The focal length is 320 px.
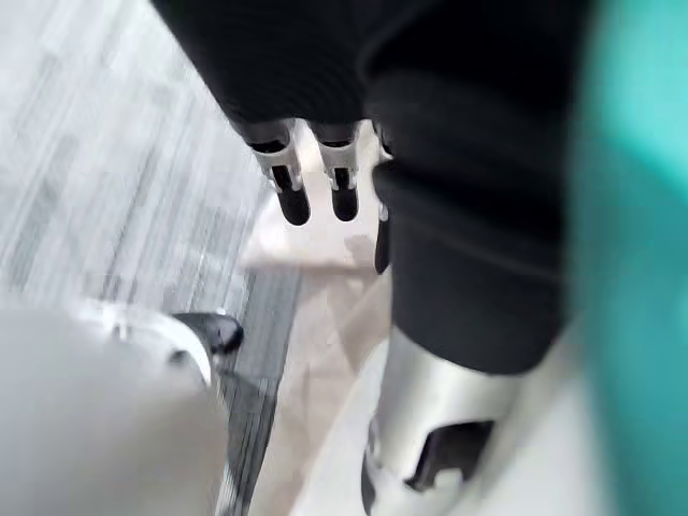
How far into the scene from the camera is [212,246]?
1.963 ft

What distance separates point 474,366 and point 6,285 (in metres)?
0.78

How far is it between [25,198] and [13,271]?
0.435 ft

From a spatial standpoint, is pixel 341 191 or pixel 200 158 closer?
pixel 341 191

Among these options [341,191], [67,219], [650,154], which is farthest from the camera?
[67,219]

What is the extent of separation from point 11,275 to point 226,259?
13.93 inches

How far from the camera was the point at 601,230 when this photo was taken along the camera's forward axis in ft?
0.16

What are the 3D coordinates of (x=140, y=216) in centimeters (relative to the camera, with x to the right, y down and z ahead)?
(-38.9, -9.4, 59.2)

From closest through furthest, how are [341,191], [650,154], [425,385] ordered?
[650,154] → [425,385] → [341,191]

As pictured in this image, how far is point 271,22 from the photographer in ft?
0.20

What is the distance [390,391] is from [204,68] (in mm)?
84

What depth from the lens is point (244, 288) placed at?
0.59m

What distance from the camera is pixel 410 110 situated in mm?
53

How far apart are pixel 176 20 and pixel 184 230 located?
0.60 m

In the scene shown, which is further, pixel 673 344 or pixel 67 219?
pixel 67 219

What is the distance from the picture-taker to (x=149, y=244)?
58.6 cm

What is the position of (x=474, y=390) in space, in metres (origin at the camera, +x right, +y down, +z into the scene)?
(0.024, 0.024, 0.065)

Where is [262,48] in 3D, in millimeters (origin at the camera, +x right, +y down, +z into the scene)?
(-19, -45, 67)

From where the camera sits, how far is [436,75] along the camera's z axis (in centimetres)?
5.0

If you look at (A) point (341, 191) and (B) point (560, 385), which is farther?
(A) point (341, 191)

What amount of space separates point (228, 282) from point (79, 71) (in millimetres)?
525

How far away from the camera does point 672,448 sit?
47 mm

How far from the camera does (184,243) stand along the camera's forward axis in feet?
1.95
